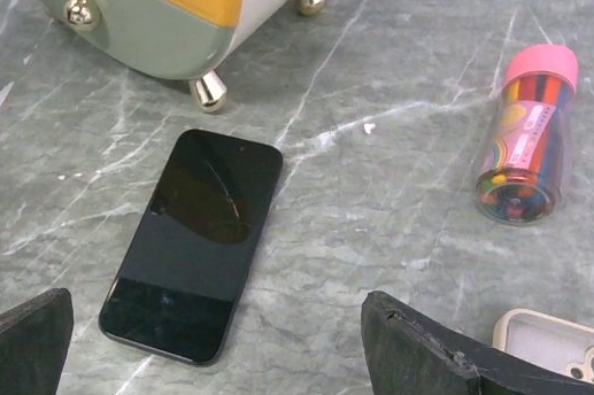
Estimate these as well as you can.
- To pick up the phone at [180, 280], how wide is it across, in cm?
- 7.1 centimetres
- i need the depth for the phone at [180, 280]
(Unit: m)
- 0.283 metres
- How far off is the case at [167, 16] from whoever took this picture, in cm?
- 27.3 centimetres
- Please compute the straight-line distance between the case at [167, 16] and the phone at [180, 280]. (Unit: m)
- 0.147 metres
